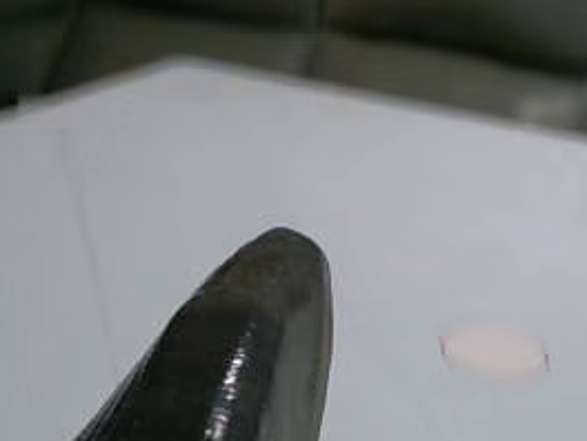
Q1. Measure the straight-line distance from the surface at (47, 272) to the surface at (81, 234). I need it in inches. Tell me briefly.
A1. As the crow flies, the surface at (47, 272) to the surface at (81, 234) is 1.8in.

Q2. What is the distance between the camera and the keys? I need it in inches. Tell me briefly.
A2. This photo doesn't show any keys.

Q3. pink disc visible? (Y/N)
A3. Y

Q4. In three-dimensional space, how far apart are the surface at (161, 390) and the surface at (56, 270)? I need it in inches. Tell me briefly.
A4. A straight line from the surface at (161, 390) to the surface at (56, 270) would be 15.0in long.

